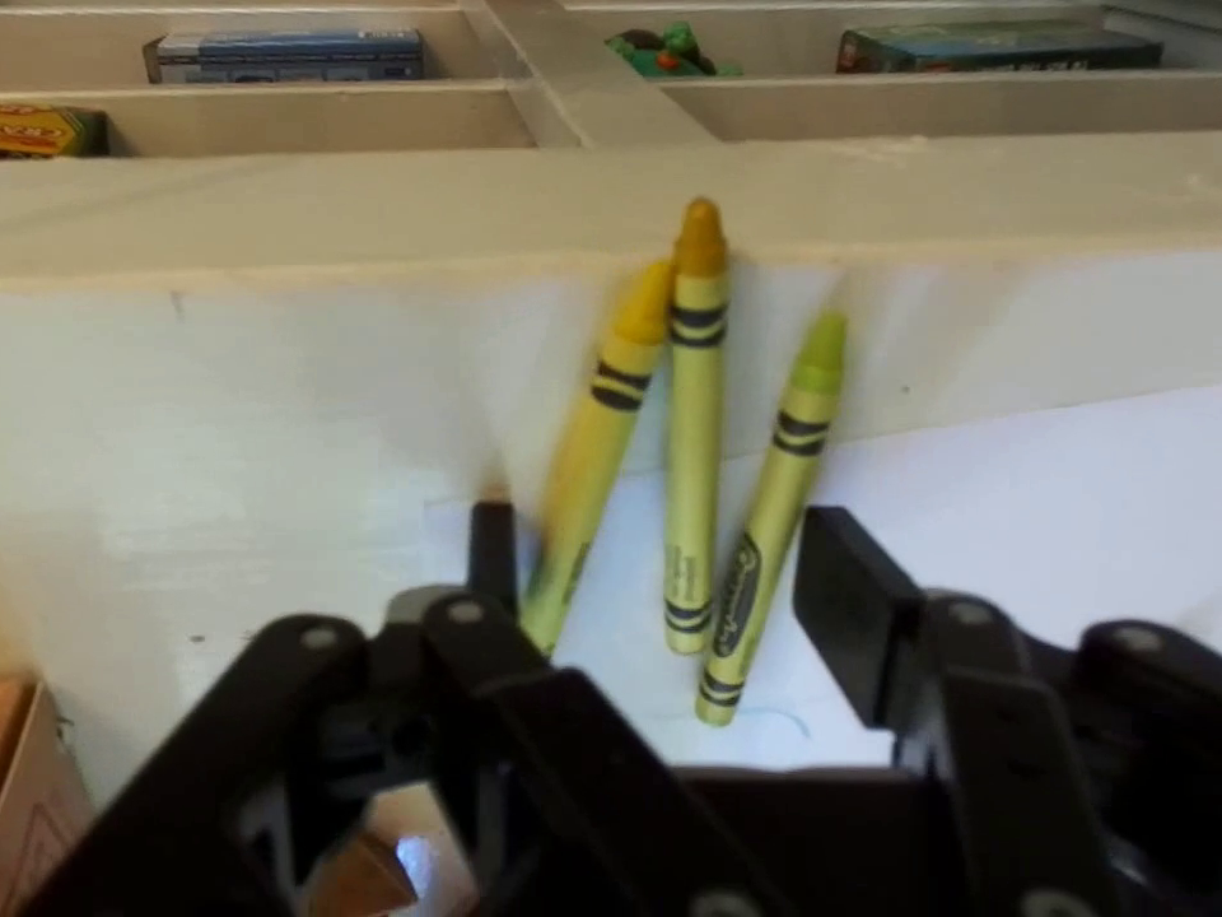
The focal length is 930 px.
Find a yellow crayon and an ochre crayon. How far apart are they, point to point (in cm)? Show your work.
Yellow crayon: at (593, 446), depth: about 15.4 cm
Ochre crayon: at (696, 446), depth: about 15.3 cm
Gap in the image plane: about 1.7 cm
Depth gap = 15.4 - 15.3 = 0.1 cm
Total distance = sqrt(gap in the image plane^2 + depth gap^2) = sqrt(1.7^2 + 0.1^2) = 1.7 cm
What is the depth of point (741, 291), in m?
0.15
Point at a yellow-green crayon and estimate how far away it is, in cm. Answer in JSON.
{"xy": [775, 508], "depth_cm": 16.4}
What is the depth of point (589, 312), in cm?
14.6
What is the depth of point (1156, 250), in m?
0.15
